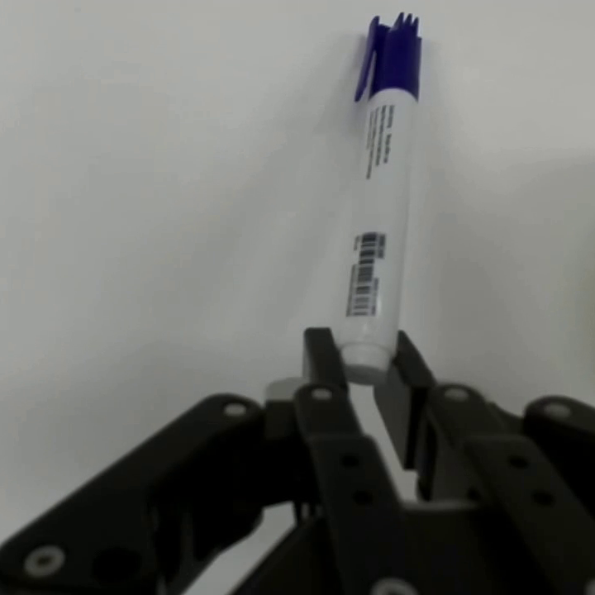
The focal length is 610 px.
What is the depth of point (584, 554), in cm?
7.6
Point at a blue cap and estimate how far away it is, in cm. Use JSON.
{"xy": [400, 61], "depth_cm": 19.1}
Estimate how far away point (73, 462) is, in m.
0.241
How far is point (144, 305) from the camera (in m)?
0.233
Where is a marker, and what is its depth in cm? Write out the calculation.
Pixel: (383, 207)
Edge pixels: (352, 195), (409, 201)
Size in the image = sqrt((409 - 352)^2 + (201 - 195)^2) = 57 px
Actual size: about 1.6 cm
Depth = focal length * actual size / size in the image = 610 * 1.6 / 57 = 17.1 cm
